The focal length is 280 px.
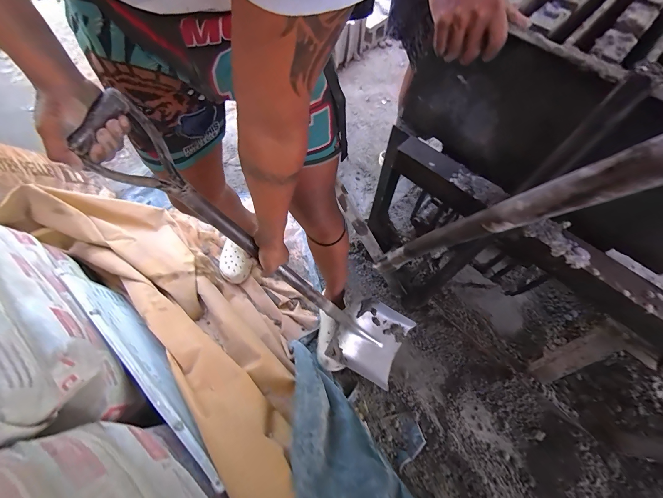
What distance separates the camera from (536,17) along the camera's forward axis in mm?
450

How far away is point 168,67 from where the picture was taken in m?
0.415

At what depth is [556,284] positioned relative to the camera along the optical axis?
3.702 feet

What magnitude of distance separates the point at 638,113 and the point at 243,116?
48.2 cm

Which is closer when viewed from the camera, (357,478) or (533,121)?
(533,121)

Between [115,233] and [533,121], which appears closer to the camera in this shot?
[533,121]

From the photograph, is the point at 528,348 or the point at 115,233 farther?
the point at 528,348

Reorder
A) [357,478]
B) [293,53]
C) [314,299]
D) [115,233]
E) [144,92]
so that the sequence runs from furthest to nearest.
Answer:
[115,233] > [314,299] > [357,478] > [144,92] > [293,53]

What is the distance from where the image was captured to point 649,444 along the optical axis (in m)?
0.770

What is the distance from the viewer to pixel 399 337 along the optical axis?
0.971 m

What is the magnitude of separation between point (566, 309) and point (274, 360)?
113.4 centimetres

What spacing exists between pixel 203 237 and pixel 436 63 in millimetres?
1007

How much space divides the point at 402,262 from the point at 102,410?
71.1 cm

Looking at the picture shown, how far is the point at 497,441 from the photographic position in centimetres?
91.3

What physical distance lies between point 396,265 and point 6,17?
31.64 inches

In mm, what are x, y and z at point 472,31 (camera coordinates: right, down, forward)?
(190, -293, 378)

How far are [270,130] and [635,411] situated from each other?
1.319m

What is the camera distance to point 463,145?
0.588 metres

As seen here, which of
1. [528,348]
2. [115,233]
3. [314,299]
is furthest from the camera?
[528,348]

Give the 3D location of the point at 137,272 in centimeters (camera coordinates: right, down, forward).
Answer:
(-56.8, 6.7, 82.0)

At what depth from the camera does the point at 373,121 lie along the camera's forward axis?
5.179 ft

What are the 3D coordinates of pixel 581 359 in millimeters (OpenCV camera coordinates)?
(748, 329, 839)

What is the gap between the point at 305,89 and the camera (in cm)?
28.0
